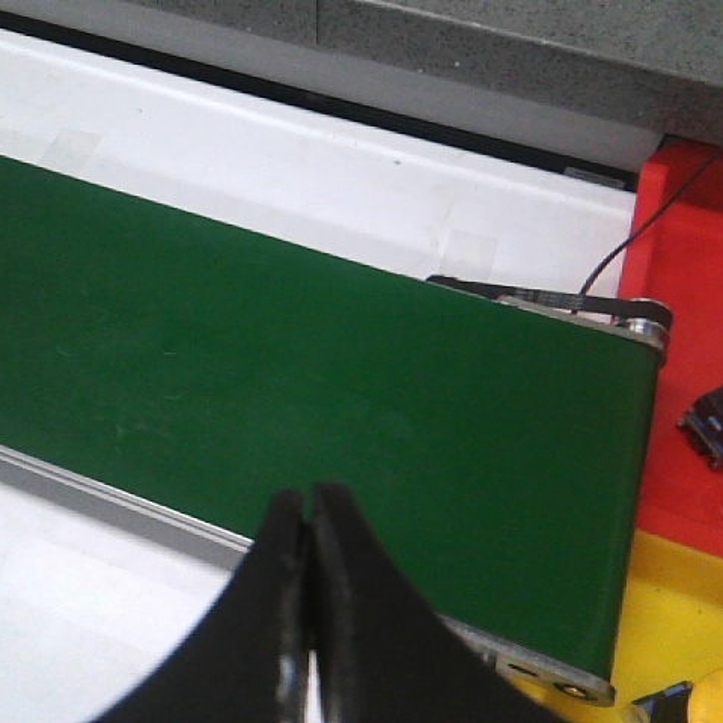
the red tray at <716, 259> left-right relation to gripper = right
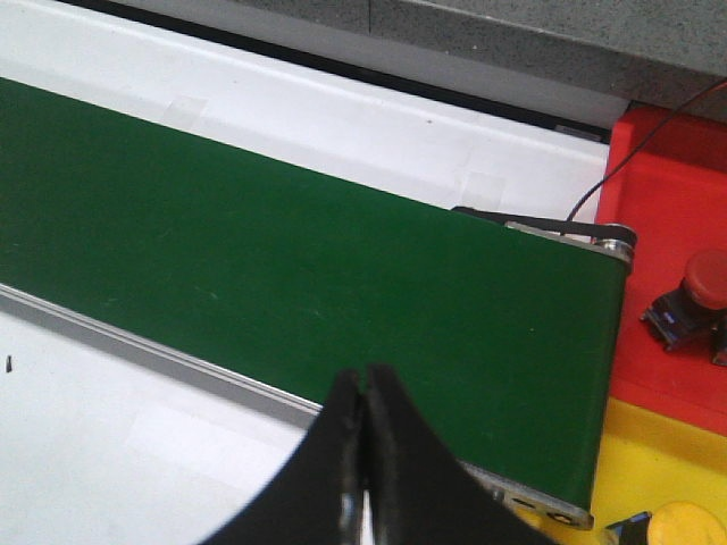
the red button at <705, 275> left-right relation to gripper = right
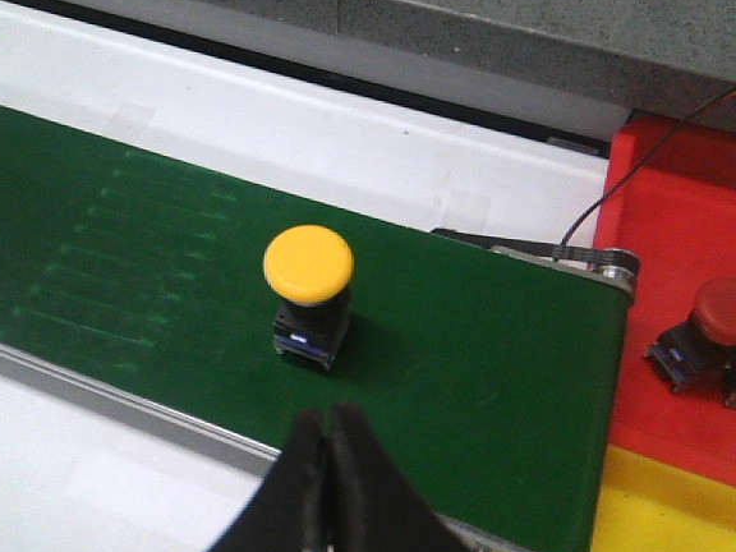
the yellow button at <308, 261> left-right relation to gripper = left
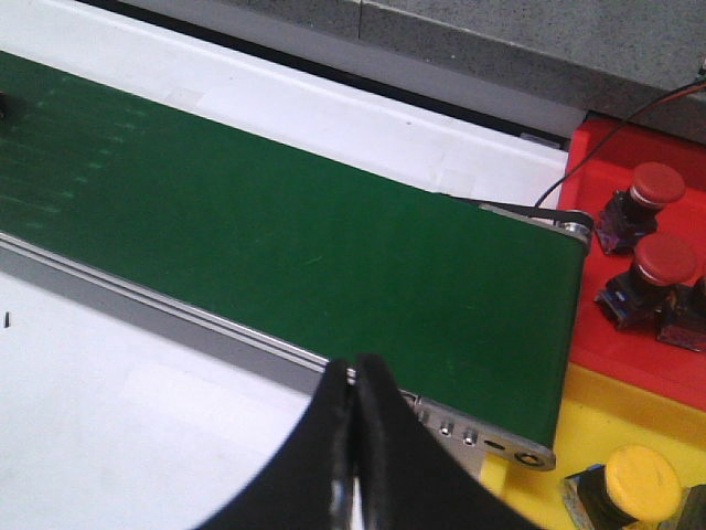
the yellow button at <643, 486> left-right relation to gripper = right
